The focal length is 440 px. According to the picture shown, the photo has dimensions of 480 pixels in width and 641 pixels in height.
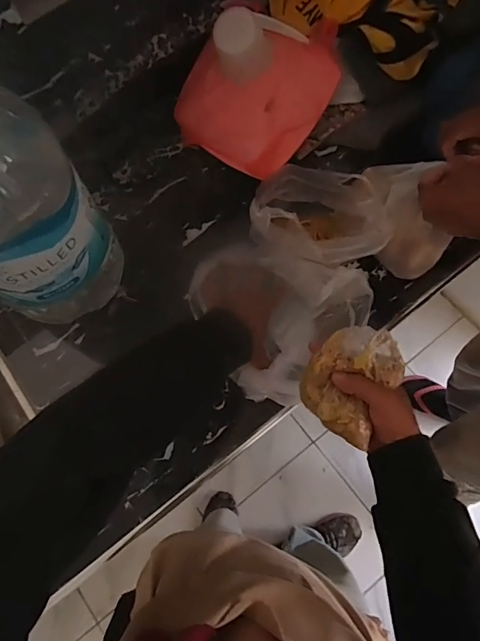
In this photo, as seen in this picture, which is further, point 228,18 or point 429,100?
point 429,100

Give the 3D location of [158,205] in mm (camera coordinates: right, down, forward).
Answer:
(-147, -206, 798)

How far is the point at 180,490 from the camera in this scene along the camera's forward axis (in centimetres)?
64.4

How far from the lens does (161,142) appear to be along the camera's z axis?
839mm

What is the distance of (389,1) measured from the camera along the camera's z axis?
0.73m

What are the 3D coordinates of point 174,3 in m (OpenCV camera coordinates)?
(-0.106, -0.515, 0.722)

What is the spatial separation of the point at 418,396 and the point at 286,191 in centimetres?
95.9

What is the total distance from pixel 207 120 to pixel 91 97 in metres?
0.20

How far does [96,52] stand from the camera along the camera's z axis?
697mm

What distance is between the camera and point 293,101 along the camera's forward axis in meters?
0.77

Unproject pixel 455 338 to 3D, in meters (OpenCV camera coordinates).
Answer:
(0.709, 0.060, 1.460)

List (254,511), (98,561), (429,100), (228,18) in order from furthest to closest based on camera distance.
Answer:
(254,511) → (429,100) → (228,18) → (98,561)

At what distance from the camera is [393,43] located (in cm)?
74.6

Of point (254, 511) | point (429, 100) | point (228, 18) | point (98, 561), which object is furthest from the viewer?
point (254, 511)

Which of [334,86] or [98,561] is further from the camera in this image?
[334,86]

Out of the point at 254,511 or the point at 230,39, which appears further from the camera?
the point at 254,511

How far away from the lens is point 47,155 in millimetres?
497

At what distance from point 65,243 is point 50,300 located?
0.11 m

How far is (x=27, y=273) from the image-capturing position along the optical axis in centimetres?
53.5

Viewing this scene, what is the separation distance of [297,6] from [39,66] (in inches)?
17.16

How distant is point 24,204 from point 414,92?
682 mm

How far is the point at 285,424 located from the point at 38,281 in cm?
97.8

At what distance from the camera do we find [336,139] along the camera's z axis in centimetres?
81.4
